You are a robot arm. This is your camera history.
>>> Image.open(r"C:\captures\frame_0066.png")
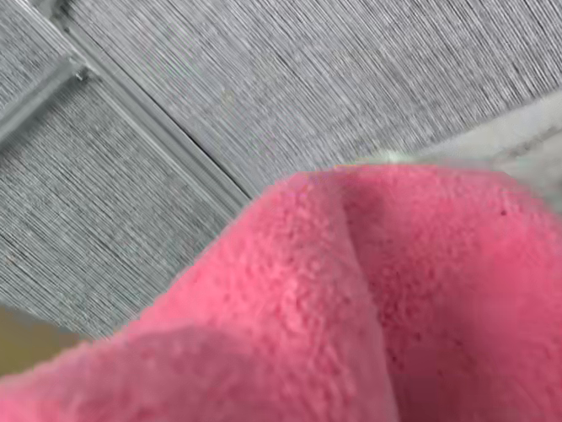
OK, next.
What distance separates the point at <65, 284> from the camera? 82.0 cm
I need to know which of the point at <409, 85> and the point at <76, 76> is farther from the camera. The point at <76, 76>
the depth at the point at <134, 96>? 91.2 cm
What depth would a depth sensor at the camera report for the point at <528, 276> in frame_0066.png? 9.0 cm
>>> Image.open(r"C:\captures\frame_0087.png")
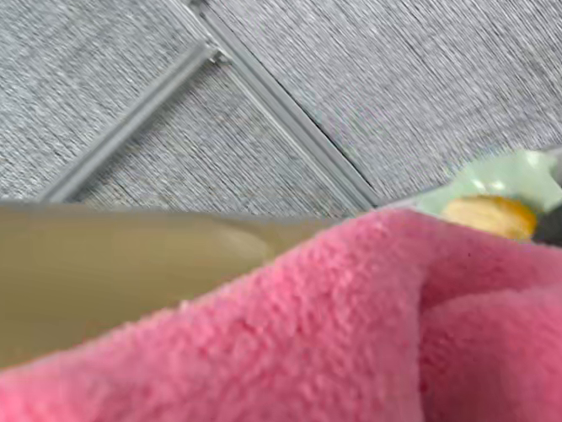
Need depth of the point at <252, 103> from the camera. 93.1 cm
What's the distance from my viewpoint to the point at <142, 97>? 85.1 cm
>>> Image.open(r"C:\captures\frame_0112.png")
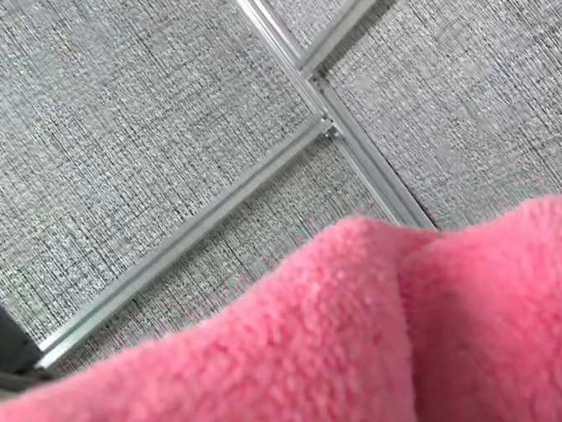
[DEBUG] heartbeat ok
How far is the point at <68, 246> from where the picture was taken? 79.0 cm
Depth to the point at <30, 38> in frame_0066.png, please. 84.7 cm
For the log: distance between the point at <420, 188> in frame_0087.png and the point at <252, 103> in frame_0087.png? 30.5 cm
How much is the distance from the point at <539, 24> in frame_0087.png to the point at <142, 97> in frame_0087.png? 55.6 cm
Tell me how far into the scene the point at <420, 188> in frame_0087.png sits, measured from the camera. 90.9 cm
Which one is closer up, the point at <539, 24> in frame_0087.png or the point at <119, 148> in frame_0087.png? The point at <539, 24> in frame_0087.png
